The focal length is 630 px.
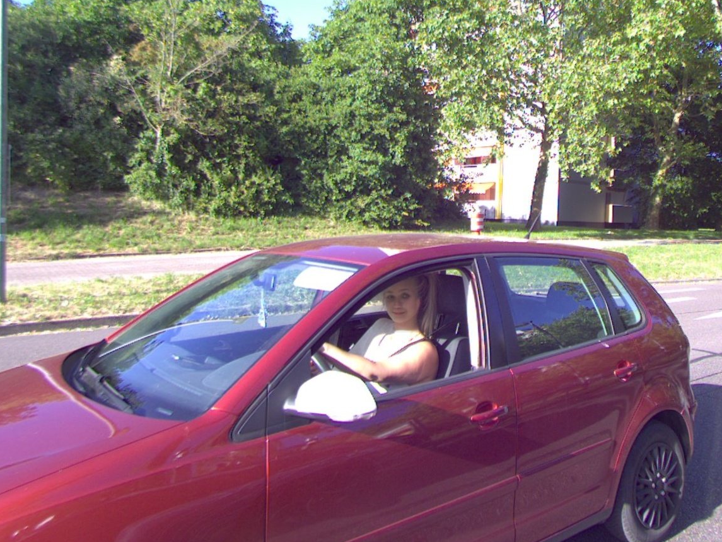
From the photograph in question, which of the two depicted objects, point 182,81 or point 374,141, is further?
point 374,141

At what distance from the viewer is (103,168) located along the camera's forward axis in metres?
20.1

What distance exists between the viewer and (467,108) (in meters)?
21.0

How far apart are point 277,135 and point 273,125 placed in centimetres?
41

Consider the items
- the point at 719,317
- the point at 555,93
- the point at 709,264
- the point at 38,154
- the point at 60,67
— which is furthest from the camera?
the point at 60,67

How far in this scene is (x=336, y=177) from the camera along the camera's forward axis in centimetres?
2211

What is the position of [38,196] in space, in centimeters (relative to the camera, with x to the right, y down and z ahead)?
(-916, -209, 1879)

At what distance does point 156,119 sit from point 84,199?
121 inches

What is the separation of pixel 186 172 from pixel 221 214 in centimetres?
171

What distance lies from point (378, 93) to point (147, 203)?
8.81 metres

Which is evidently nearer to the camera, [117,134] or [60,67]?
[117,134]

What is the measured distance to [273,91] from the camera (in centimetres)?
2258

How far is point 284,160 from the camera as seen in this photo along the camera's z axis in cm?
2263

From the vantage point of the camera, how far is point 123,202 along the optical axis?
19290mm

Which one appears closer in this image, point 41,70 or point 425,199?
point 41,70

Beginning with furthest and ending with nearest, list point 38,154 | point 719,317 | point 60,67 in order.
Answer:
point 60,67 → point 38,154 → point 719,317

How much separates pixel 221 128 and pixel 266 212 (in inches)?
123

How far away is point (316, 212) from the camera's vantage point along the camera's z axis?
71.7 feet

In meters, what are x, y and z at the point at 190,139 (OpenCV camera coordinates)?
(-5.37, -4.07, 20.33)

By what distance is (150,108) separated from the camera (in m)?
21.2

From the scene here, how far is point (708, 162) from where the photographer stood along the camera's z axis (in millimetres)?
37114

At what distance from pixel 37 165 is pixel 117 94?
3.34 meters

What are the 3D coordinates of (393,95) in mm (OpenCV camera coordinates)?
(1218, -6214, 22644)
